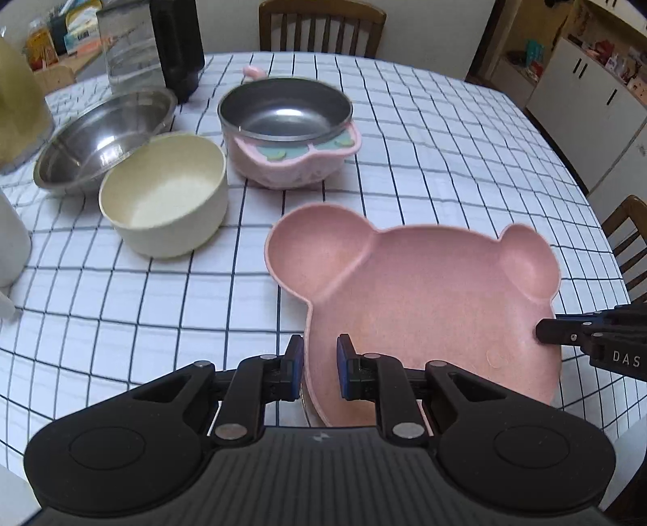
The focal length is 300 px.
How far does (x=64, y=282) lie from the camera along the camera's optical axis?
8.22 inches

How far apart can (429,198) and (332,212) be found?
155 millimetres

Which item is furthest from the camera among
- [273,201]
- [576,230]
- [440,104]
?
[440,104]

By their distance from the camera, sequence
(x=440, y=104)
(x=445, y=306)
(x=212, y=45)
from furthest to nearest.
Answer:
1. (x=212, y=45)
2. (x=440, y=104)
3. (x=445, y=306)

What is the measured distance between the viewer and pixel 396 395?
2.95 inches

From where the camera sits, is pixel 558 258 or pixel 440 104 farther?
pixel 440 104

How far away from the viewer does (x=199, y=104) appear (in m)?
0.349

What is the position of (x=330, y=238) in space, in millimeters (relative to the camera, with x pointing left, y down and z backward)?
(-7, -20, -196)

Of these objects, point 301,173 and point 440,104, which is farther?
point 440,104

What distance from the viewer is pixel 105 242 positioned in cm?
23.4

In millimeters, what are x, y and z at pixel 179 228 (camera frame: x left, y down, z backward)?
(100, -29, -199)

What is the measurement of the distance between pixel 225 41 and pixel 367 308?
3.849ft

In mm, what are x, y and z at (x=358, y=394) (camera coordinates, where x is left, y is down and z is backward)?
(-13, 42, -95)

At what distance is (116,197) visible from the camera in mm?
215

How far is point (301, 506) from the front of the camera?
0.039 meters

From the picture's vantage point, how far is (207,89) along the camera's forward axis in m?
0.370

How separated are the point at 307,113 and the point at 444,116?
243 millimetres

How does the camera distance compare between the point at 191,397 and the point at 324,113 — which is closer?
the point at 191,397

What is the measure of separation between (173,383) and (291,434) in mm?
43

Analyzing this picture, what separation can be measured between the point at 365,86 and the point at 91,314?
46.9 centimetres

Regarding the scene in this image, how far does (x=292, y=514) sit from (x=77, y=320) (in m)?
0.258

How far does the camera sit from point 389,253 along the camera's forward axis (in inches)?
7.78

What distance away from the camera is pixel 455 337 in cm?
19.5
